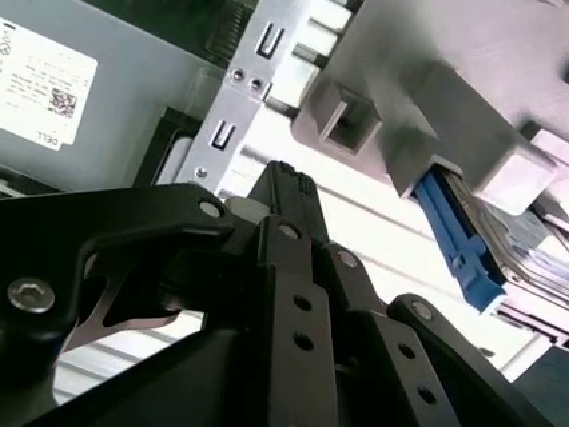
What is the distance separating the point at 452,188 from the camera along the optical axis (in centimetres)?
32.4

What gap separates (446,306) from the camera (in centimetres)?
46.1

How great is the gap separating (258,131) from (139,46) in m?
0.189

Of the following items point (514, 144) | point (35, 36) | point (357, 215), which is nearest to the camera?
point (35, 36)

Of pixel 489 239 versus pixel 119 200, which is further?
pixel 489 239

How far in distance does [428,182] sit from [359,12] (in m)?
0.114

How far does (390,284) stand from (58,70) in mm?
329

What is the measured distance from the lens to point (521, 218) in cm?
34.5

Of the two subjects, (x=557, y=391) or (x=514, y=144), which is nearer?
(x=514, y=144)

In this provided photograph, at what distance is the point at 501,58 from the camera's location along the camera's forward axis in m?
0.348

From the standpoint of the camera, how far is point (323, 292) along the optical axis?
0.331 feet

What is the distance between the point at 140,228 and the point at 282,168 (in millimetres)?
73

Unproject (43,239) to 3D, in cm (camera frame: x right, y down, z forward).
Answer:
(-3.9, 0.4, 8.2)

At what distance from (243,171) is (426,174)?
129 mm

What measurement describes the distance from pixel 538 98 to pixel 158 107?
0.887 ft

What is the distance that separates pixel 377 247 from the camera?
42.9 centimetres

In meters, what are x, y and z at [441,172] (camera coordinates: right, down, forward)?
(0.098, -0.025, 0.339)

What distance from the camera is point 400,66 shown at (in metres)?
0.350

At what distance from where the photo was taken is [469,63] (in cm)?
34.9

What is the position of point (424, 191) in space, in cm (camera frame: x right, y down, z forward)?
(8.8, -1.4, 34.2)

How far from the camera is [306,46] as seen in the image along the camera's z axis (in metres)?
0.347

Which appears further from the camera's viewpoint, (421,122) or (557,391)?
(557,391)

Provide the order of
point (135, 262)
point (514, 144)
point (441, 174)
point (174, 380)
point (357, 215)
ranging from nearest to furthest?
point (174, 380), point (135, 262), point (514, 144), point (441, 174), point (357, 215)
